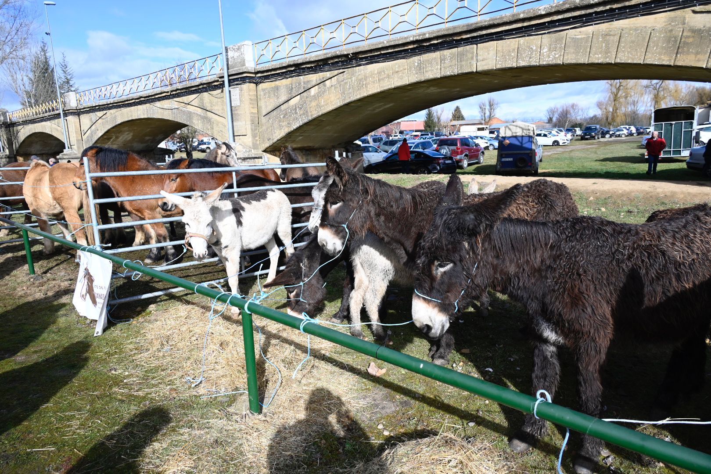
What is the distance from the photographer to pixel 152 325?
15.8 ft

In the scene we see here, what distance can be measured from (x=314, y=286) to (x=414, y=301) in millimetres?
2070

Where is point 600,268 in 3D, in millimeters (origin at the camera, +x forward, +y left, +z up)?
(2682, -1643, -210)

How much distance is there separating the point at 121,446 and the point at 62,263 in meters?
6.47

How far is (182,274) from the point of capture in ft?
23.2

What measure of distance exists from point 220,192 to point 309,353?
2.21m

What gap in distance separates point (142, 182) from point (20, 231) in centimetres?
593

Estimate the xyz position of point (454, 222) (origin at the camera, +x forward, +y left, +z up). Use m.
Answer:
(2.81, -0.69, 0.10)

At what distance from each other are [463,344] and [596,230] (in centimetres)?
213

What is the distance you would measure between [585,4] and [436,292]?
460 inches

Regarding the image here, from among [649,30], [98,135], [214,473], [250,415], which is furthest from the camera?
[98,135]

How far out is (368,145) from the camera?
27078 mm

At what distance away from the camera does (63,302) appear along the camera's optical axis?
5.82 m

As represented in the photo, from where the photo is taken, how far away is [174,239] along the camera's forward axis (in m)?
9.33

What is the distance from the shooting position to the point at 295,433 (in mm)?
2926

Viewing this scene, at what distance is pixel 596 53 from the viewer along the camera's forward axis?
1083 centimetres

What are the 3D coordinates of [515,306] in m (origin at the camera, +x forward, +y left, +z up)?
(5.50, -2.19, -0.95)

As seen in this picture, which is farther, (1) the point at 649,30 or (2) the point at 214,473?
(1) the point at 649,30

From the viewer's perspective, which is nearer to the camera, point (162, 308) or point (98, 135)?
point (162, 308)

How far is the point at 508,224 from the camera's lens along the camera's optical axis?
2.89 meters

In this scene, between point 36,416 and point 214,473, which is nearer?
point 214,473

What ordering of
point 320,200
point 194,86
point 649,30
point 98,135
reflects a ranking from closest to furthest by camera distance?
point 320,200 < point 649,30 < point 194,86 < point 98,135

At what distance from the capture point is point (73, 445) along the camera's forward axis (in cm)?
289
